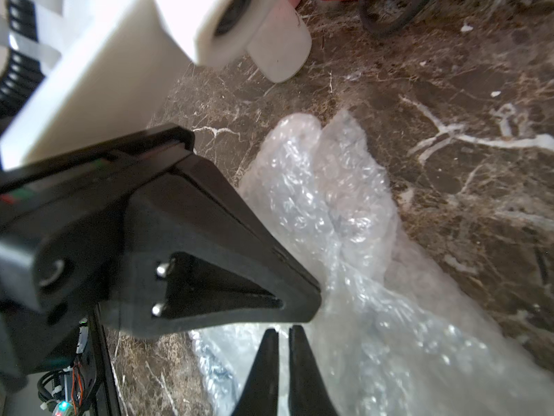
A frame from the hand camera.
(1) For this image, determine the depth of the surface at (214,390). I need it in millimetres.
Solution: 204
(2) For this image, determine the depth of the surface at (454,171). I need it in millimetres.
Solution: 140
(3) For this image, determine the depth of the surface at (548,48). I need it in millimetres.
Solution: 129
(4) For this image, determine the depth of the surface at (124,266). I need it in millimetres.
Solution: 81
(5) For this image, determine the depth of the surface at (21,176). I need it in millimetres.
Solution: 62
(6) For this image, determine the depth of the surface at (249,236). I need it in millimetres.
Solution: 93
